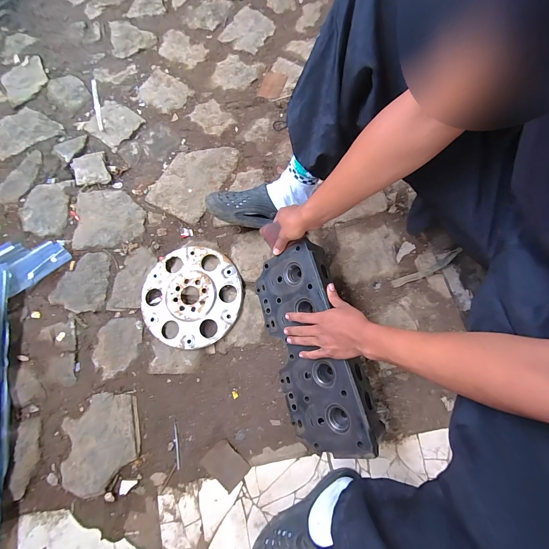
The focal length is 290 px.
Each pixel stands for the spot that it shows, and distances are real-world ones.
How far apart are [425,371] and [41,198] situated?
1.06 metres

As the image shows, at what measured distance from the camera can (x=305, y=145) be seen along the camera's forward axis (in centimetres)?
56.8

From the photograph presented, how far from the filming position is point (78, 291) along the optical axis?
0.76 meters

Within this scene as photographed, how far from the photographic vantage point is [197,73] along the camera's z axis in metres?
0.98

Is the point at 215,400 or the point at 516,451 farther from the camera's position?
the point at 215,400

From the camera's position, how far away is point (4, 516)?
649 millimetres

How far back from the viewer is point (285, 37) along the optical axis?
3.288ft

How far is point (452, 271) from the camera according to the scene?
715mm

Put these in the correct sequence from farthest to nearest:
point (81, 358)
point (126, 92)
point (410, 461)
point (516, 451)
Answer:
point (126, 92), point (81, 358), point (410, 461), point (516, 451)

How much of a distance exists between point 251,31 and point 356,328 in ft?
3.57

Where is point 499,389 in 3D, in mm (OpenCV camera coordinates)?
(231, 118, 294)

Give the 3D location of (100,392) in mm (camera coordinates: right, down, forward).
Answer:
(-432, 292, 711)

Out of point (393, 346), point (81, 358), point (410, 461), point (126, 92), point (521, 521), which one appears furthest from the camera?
point (126, 92)

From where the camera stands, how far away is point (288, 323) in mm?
625

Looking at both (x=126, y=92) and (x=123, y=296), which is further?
(x=126, y=92)

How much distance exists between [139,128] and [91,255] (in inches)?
17.26

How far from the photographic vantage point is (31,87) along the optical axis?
966 mm

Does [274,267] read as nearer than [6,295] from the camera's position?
Yes

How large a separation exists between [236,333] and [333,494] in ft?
1.29

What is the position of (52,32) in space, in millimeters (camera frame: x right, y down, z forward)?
(-810, -882, 1046)

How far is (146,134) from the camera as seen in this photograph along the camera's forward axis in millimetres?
918

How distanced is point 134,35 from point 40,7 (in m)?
0.41

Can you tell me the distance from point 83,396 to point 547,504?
85.4cm
